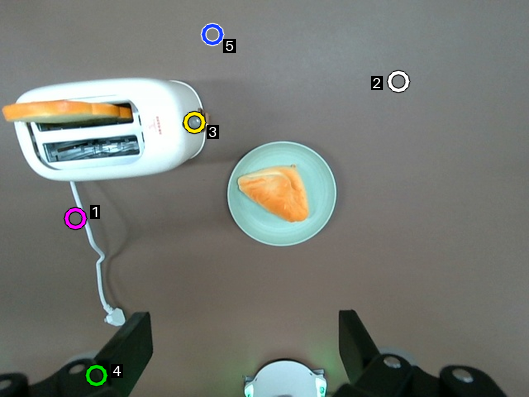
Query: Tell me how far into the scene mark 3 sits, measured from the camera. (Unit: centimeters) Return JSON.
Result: {"estimate_cm": 42}
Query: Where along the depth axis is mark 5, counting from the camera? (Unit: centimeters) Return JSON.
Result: {"estimate_cm": 53}
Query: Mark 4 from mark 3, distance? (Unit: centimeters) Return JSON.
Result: {"estimate_cm": 37}
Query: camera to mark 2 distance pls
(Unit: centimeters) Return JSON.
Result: {"estimate_cm": 55}
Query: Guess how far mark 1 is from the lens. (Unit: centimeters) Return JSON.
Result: {"estimate_cm": 61}
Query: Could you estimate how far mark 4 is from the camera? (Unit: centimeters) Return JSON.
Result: {"estimate_cm": 9}
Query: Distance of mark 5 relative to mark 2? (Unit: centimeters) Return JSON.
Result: {"estimate_cm": 33}
